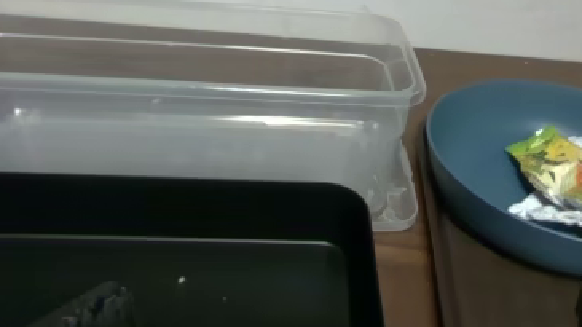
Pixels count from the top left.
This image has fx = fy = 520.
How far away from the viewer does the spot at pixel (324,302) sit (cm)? Approximately 30 cm
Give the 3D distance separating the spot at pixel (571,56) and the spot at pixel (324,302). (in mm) Approximately 476 mm
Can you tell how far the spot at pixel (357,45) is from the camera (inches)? Approximately 15 in
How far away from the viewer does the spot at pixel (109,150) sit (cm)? Approximately 32 cm
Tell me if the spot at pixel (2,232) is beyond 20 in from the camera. No
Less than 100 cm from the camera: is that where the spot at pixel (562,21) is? Yes
